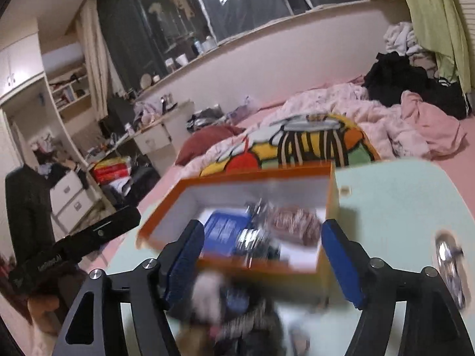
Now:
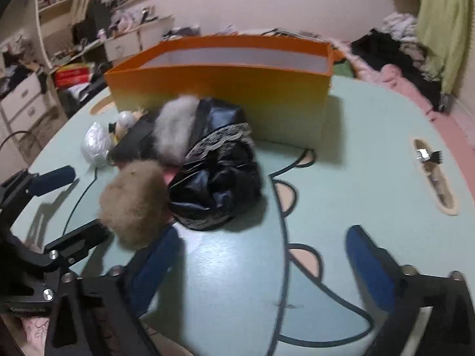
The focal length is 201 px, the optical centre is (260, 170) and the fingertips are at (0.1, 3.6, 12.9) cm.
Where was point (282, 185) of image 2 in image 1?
[297, 335]
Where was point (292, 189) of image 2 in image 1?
[305, 338]
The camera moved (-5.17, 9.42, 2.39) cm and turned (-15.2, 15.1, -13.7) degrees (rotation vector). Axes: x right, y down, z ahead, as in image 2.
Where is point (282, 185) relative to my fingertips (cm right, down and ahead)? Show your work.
Match in image 1: (297, 335)
Lens distortion: too large to triangulate
Depth by eye ~ 13.7 cm
Right of the camera = (x - centre x) * depth / focal length = (282 - 260) * 13.7 / 201 = 1.5 cm
Down from the camera = (y - centre y) * depth / focal length = (185 - 170) * 13.7 / 201 = 1.0 cm
Offset = (right, down, depth) - fingertips = (1.5, 1.0, 13.7) - (0.1, 3.6, 12.9) = (1.4, -2.6, 0.8) cm
Would the fingertips close on that exact spot? no
